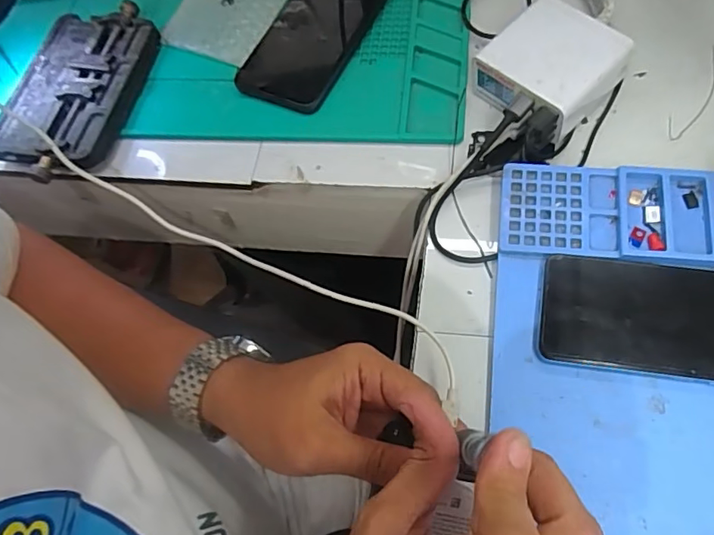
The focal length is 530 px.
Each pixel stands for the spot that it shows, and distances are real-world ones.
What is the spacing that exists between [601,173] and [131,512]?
0.361 metres

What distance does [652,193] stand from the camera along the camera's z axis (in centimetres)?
34.8

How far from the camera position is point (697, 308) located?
0.996 ft

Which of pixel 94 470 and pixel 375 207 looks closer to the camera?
pixel 94 470

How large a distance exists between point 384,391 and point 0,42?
0.476 m

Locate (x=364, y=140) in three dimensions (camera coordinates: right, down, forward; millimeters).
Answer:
(10, -99, 427)

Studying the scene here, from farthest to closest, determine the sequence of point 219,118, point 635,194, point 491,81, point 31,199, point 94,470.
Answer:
point 31,199 → point 219,118 → point 491,81 → point 635,194 → point 94,470

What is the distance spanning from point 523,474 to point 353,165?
0.962ft

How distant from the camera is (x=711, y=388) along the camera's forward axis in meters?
0.291

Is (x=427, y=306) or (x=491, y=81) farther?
(x=491, y=81)

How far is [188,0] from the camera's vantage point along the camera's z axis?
20.19 inches

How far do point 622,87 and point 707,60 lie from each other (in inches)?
3.30

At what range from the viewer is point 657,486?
27.5 cm

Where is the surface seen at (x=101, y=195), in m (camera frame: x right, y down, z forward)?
(-0.207, -0.058, 0.490)

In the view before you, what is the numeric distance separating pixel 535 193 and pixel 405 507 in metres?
0.240

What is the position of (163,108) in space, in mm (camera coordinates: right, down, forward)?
(-152, -128, 474)

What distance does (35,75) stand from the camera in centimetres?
49.5

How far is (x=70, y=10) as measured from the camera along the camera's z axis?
0.524 meters

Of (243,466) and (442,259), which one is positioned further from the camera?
(243,466)

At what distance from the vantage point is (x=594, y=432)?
0.968 feet

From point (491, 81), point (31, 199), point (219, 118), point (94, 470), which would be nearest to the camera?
point (94, 470)

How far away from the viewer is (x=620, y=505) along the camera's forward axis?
0.274 meters

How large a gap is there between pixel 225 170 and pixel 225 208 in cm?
3.3
